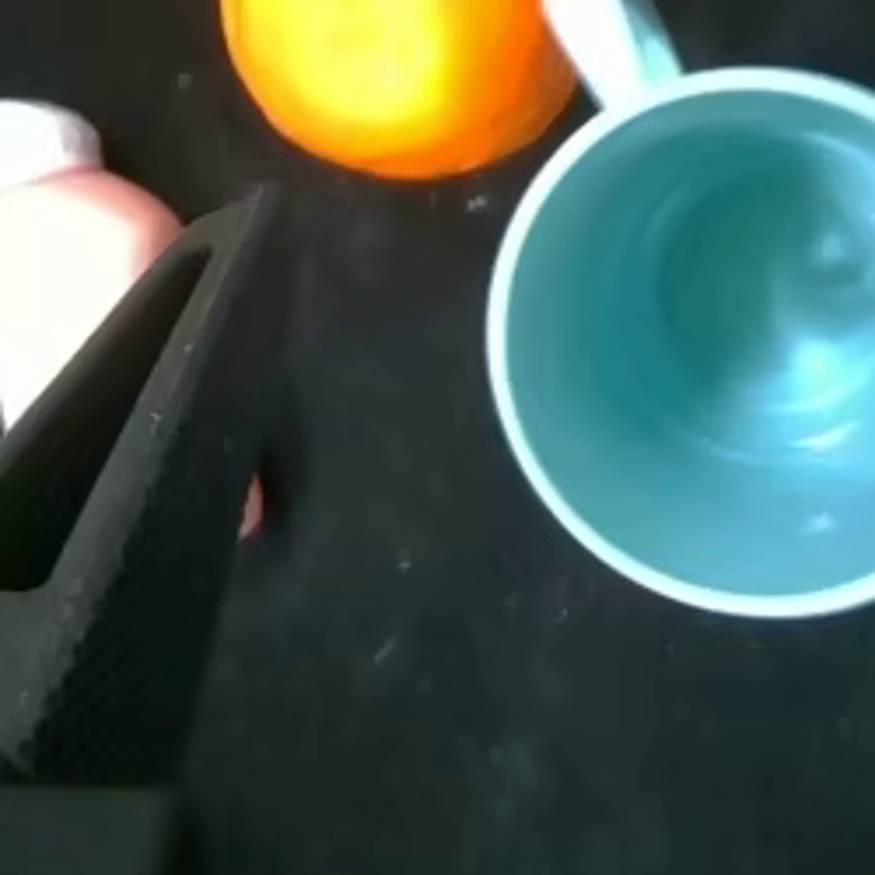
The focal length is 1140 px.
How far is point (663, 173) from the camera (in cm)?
20.1
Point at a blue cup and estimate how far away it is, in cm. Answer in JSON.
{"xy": [771, 337], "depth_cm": 24.4}
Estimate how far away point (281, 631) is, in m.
0.291
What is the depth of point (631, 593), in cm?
27.0
